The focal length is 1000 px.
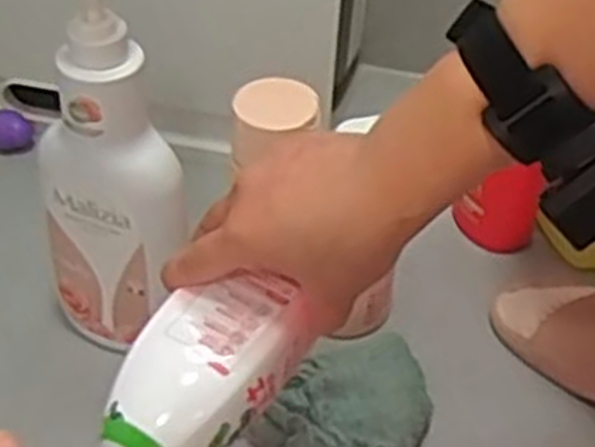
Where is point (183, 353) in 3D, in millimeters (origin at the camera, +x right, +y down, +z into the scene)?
(-53, 61, 481)

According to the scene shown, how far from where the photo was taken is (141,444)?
460 mm

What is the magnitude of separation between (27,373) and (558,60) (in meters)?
0.54

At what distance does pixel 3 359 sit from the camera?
794 mm

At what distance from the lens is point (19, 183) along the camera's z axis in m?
0.94

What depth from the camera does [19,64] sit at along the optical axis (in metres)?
0.93

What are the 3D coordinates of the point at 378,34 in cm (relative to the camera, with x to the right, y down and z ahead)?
(8.6, -19.6, 103.5)

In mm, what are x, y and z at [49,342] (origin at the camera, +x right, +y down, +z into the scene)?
(-192, 92, 805)

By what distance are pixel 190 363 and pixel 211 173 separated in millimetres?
473

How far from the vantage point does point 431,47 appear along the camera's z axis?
104.4 centimetres

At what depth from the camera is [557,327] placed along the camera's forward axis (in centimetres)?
75.3

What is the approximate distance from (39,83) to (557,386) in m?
0.53

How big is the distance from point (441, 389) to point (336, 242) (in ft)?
1.25

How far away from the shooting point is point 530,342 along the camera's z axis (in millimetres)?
766

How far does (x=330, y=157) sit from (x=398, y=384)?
0.30m

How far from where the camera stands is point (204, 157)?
3.063 feet

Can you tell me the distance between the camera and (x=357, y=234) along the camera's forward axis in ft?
1.42

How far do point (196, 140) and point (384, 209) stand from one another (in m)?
0.52
